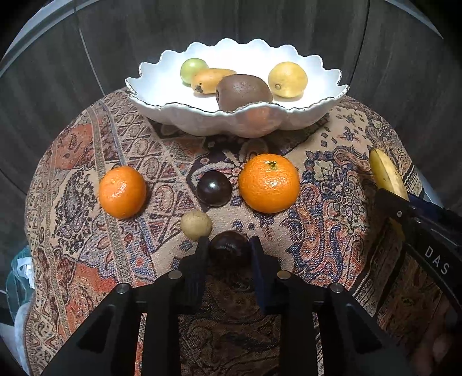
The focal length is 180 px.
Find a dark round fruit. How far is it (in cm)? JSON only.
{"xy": [214, 189], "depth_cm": 13.4}
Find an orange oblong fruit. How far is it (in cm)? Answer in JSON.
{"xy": [268, 179], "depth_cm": 11.8}
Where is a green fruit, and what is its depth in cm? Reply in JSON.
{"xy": [195, 64], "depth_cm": 21.4}
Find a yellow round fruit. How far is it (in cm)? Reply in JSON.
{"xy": [288, 80], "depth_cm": 18.3}
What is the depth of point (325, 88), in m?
0.18
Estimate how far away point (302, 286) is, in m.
0.07
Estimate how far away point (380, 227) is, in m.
0.13
